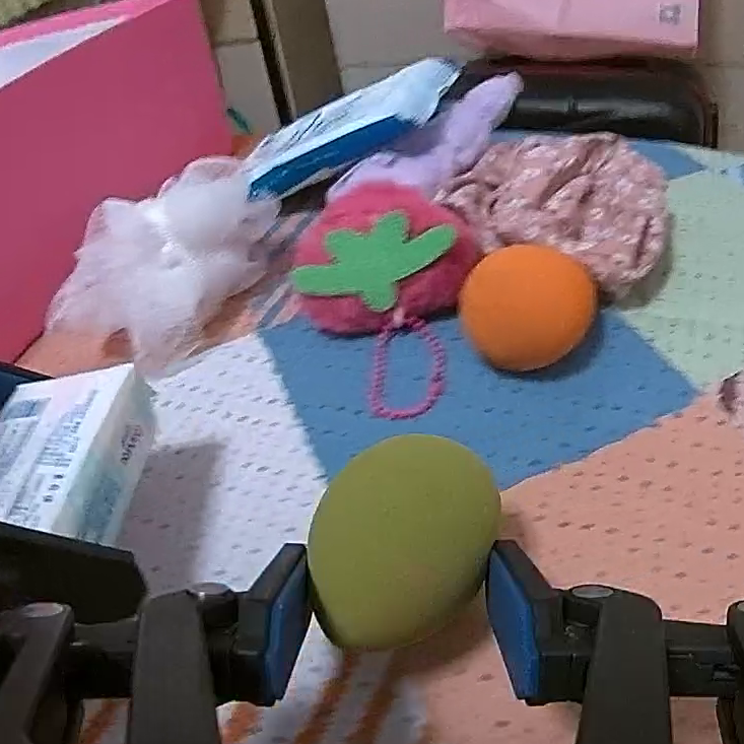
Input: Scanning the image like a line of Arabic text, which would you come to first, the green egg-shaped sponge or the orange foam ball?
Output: the orange foam ball
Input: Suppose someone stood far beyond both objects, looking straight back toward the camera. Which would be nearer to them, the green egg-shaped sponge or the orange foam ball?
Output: the orange foam ball
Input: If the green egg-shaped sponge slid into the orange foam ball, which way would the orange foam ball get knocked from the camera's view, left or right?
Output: right
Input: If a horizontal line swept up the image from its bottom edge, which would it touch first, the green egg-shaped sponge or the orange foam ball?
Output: the green egg-shaped sponge
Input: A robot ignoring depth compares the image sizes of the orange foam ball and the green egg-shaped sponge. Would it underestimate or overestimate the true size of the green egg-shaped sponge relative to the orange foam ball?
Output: overestimate
